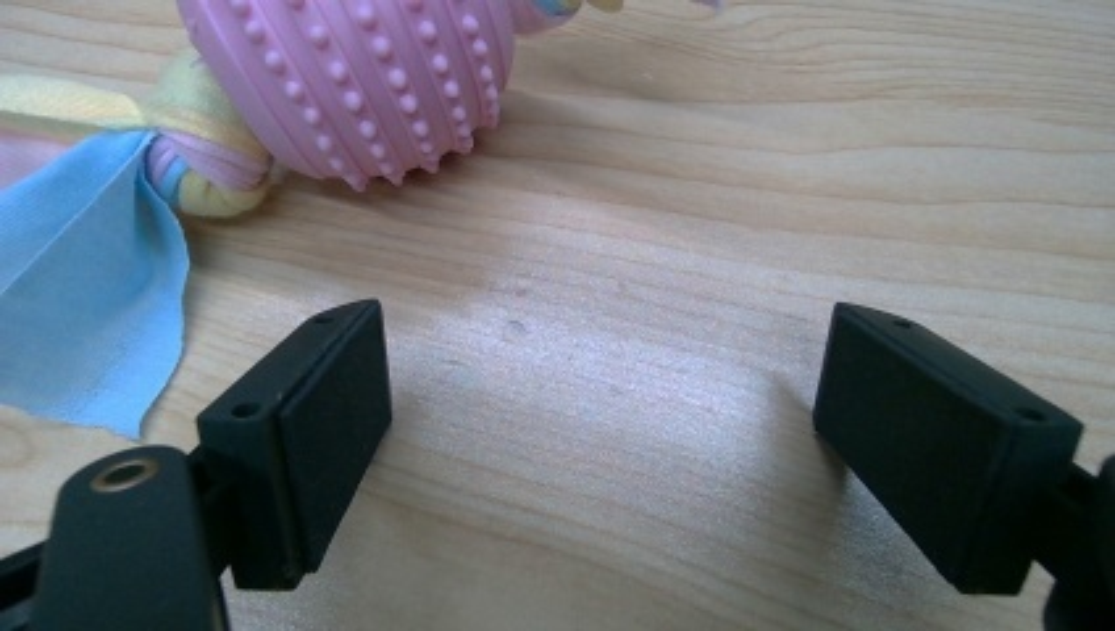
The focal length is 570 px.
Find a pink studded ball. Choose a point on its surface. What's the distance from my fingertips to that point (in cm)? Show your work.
Where the fingertips would meet: pixel (601, 348), depth: about 11.2 cm
Pink studded ball: pixel (361, 82), depth: about 8.9 cm
Forward = object depth - fingertip depth = 8.9 - 11.2 = -2.3 cm
Right of the fingertips: about -3.9 cm
Down from the fingertips: about -4.3 cm
Distance = sqrt(forward^2 + right^2 + down^2) = sqrt((-2.3)^2 + (-3.9)^2 + (-4.3)^2) = 6.2 cm
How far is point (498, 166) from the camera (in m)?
0.128
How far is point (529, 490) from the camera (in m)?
0.096
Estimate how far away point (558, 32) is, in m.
0.150
